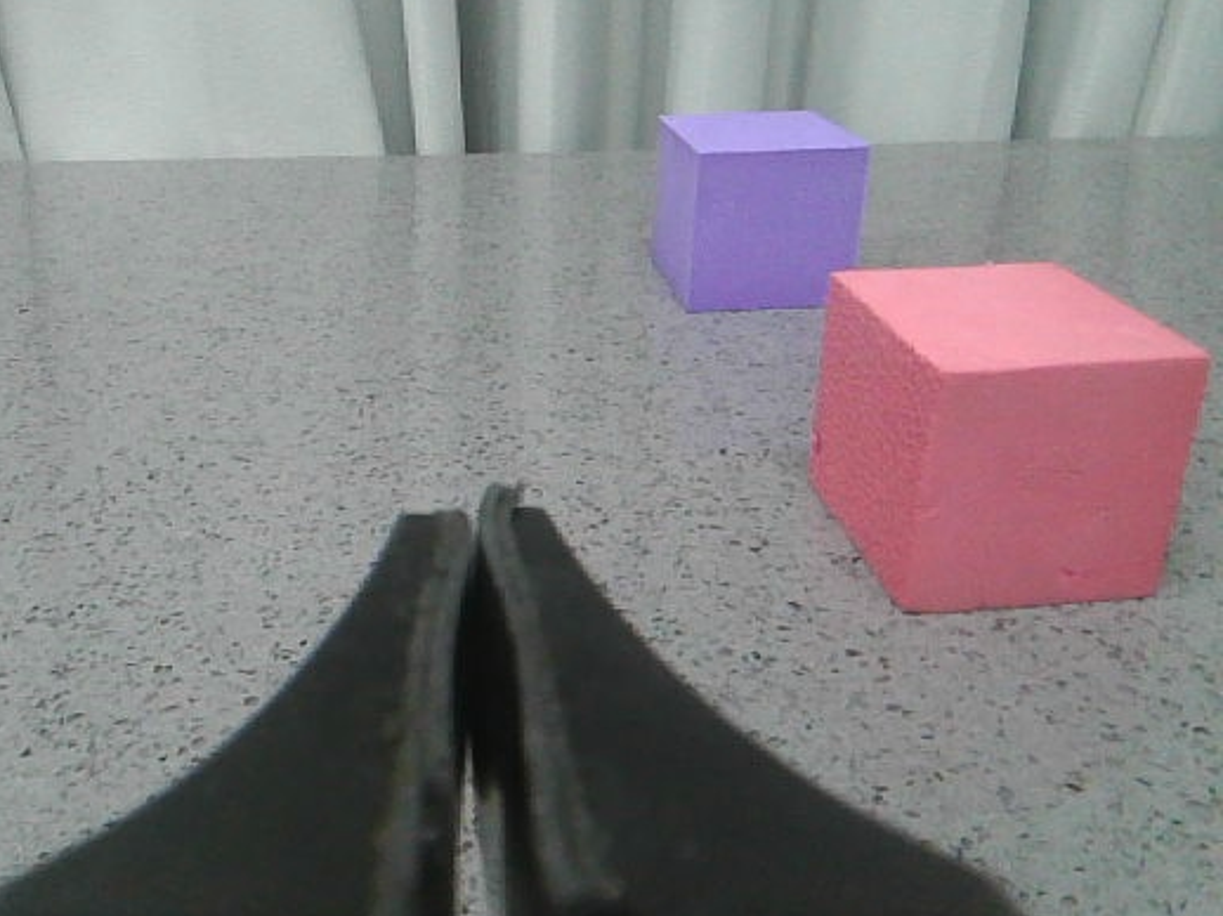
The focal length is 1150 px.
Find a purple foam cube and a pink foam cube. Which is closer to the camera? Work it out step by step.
Purple foam cube: pixel (763, 187), depth ≈ 40.6 cm
Pink foam cube: pixel (1004, 419), depth ≈ 23.8 cm
Comparison: 23.8 < 40.6
Answer: pink foam cube
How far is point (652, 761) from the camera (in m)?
0.072
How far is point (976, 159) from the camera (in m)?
0.609
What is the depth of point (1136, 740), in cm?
22.1
